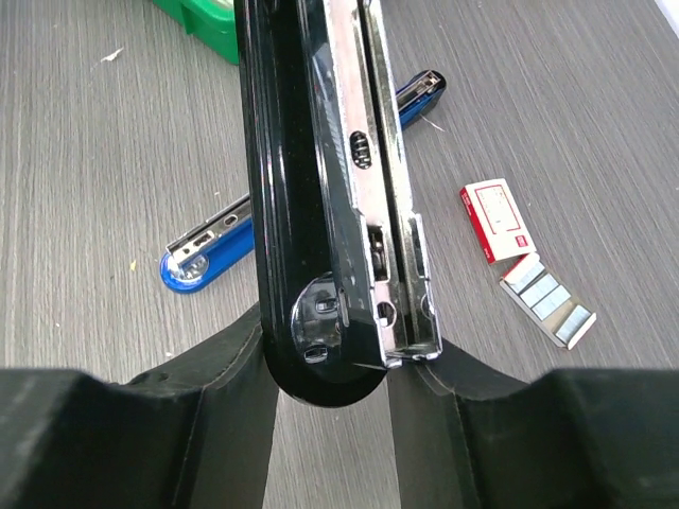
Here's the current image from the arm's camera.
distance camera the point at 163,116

I'd estimate 34.7 centimeters.

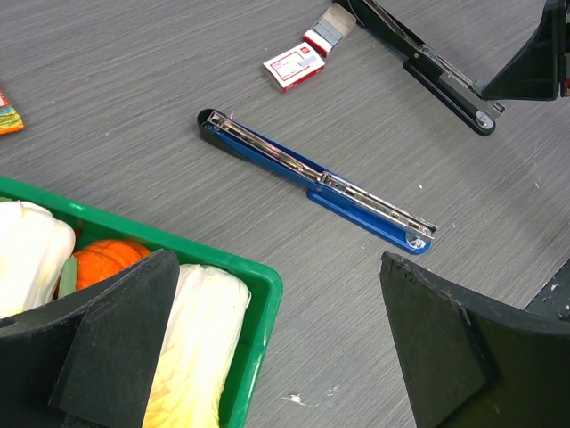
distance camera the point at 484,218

I'd estimate 43.8 centimeters.

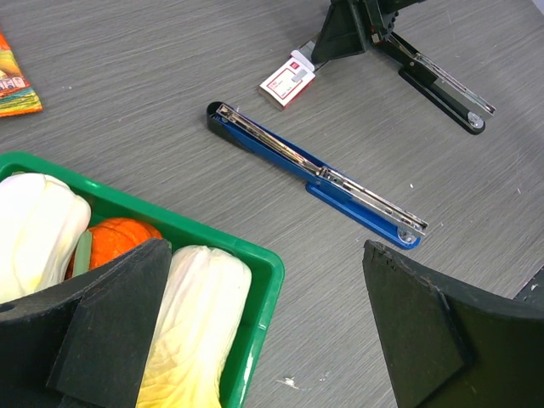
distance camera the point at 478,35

I'd estimate 56.6 centimeters.

